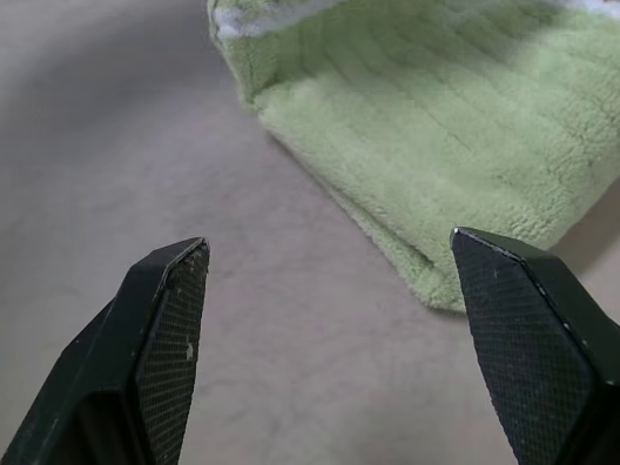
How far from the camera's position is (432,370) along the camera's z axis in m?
0.152

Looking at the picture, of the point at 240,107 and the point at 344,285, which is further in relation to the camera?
the point at 240,107

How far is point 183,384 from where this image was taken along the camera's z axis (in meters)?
0.080

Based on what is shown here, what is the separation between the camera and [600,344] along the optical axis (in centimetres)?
6.4

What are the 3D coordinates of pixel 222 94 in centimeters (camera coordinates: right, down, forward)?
(-4.2, -6.7, 22.1)

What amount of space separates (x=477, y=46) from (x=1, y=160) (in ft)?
0.735

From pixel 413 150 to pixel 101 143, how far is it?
0.465 feet

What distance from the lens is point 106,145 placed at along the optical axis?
0.211 metres

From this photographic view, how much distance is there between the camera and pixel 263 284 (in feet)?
0.562

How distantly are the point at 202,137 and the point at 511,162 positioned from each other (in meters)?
0.129

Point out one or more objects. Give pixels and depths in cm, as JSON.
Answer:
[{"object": "folded towel", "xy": [471, 116], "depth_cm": 18.4}]

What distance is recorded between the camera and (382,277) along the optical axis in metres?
0.169

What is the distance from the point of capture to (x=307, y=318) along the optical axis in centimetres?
16.4

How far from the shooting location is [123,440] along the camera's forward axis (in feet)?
0.199

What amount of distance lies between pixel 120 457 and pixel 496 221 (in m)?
0.133

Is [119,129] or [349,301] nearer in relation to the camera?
[349,301]

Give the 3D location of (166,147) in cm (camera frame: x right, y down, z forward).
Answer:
(-6.6, -3.9, 20.8)
